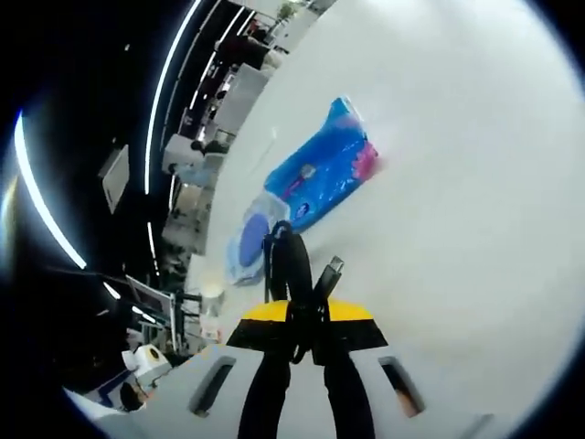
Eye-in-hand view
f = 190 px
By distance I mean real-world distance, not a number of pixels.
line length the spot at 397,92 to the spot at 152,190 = 6080 mm.
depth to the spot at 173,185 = 4564 mm.
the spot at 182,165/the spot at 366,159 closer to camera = The spot at 366,159.
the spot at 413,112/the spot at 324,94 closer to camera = The spot at 413,112.
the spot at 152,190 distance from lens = 4252 mm.
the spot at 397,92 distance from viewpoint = 140 mm.
